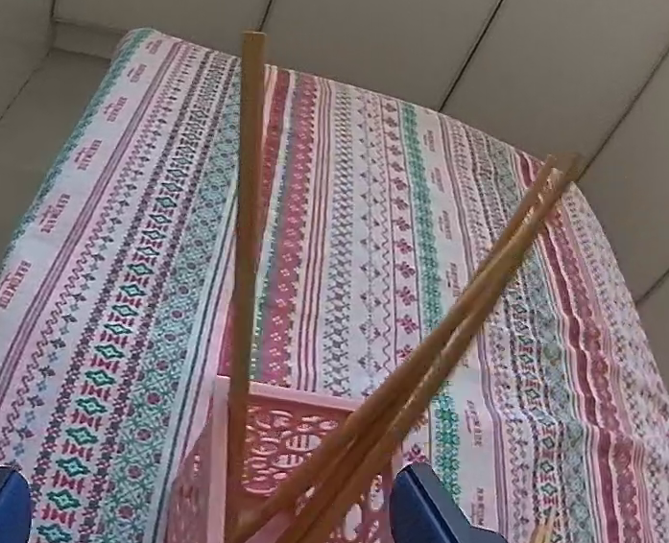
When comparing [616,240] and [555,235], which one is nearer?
[555,235]

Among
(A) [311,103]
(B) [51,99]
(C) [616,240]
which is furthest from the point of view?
(C) [616,240]

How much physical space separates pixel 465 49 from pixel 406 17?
0.139m

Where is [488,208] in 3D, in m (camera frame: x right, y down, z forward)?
(0.163, -0.067, 0.610)

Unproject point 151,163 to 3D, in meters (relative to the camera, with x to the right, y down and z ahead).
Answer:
(-0.141, -0.086, 0.443)

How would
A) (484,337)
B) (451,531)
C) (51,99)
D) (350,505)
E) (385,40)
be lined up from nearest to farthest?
(451,531) → (350,505) → (484,337) → (51,99) → (385,40)

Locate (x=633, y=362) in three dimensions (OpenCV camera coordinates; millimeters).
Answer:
(312, 85, 552)

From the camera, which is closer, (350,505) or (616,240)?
(350,505)

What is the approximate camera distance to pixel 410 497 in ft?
0.345

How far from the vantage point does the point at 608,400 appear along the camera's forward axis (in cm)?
49.2

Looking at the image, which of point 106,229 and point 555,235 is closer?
point 106,229

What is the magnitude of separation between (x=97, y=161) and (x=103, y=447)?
0.766 feet

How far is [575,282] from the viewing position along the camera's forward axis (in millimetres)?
594

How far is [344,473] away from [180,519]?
78mm

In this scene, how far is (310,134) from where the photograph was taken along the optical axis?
1.838 ft

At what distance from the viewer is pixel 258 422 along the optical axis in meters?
0.232

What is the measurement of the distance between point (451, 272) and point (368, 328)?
0.410ft

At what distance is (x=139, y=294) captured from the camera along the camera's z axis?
14.02 inches

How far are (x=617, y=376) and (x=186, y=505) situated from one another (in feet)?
1.470

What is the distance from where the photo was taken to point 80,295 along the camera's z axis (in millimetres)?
333

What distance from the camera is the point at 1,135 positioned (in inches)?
33.37

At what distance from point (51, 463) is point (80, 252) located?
0.492 feet

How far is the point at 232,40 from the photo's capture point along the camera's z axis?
1081 millimetres
